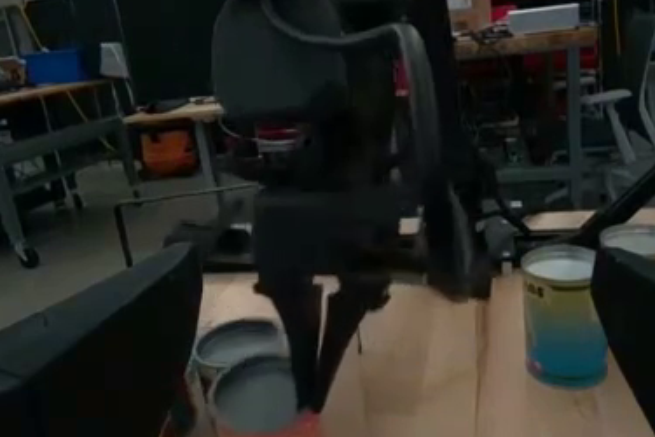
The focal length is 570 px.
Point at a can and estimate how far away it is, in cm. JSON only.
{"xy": [568, 345], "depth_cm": 44.9}
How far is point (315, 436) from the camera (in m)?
0.345
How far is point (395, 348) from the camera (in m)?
0.549
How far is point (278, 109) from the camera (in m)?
0.248
